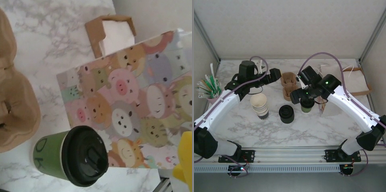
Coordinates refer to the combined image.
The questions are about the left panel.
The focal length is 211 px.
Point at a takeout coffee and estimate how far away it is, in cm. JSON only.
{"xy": [71, 155], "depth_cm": 29.7}
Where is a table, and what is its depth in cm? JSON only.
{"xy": [56, 11], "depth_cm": 52.9}
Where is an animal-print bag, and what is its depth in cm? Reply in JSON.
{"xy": [142, 102], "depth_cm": 33.7}
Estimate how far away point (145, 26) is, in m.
0.769
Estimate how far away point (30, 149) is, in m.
0.382
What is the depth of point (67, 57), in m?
0.516
